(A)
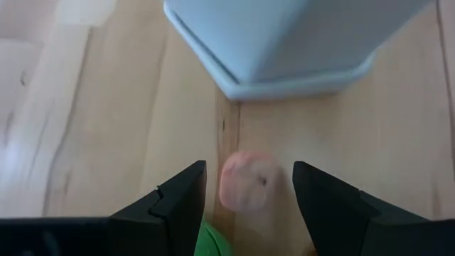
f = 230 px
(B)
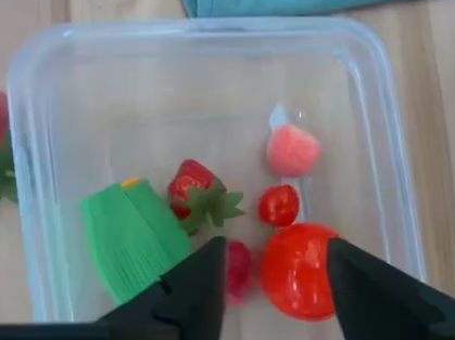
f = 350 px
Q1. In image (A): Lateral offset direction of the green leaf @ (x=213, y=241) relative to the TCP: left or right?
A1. left

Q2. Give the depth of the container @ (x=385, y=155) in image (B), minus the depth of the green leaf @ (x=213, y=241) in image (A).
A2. 141 millimeters

